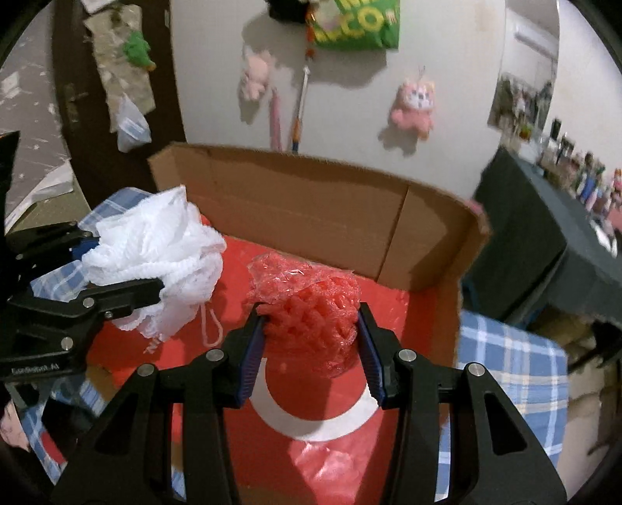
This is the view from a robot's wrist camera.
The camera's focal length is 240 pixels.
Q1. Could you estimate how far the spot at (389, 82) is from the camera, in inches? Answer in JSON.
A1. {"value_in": 31.4}

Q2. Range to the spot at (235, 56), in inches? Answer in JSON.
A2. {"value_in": 36.1}

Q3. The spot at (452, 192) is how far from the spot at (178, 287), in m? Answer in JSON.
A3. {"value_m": 1.229}

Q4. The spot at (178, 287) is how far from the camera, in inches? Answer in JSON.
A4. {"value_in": 4.3}

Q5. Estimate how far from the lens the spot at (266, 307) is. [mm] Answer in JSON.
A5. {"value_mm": 103}

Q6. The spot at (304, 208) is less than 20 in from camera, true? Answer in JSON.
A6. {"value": true}

